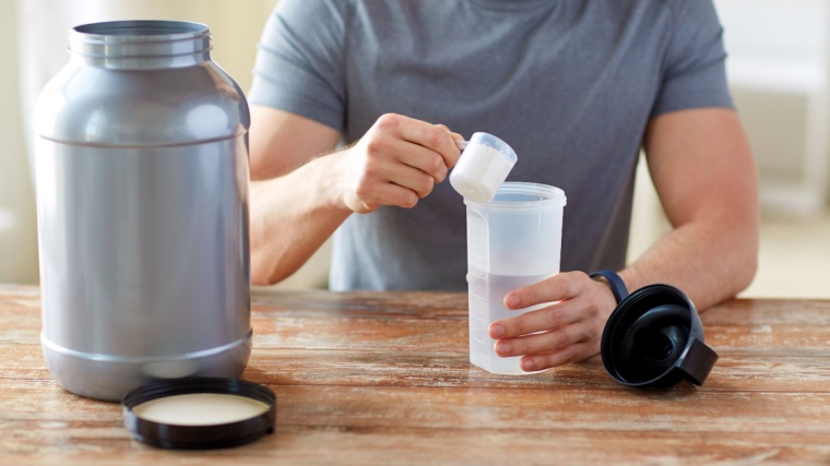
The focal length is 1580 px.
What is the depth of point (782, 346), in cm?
164.6
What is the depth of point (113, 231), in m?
1.386
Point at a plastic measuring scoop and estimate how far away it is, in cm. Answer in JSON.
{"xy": [482, 167], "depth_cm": 143.3}
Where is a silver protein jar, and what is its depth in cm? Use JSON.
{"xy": [142, 211], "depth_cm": 138.1}
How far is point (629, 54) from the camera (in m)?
2.123
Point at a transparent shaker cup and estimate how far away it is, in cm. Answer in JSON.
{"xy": [508, 259], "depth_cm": 153.2}
